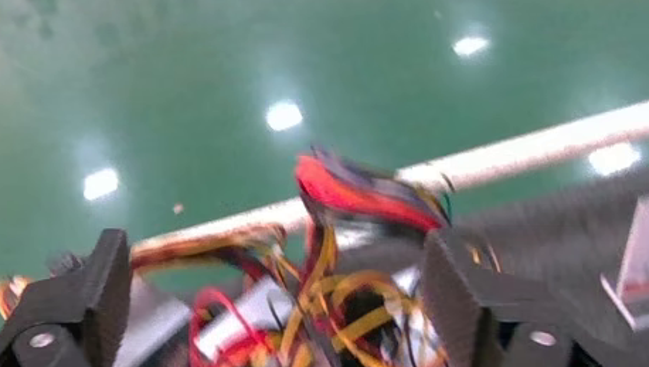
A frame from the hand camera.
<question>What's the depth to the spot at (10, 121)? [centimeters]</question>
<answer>264.1 cm</answer>
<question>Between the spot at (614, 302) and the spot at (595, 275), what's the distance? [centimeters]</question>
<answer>3.0 cm</answer>
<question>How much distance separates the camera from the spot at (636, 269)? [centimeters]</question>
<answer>49.8 cm</answer>
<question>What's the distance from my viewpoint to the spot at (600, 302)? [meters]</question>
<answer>0.515 m</answer>
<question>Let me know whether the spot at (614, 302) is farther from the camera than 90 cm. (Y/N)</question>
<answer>N</answer>
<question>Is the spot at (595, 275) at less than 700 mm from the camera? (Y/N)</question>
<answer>Y</answer>
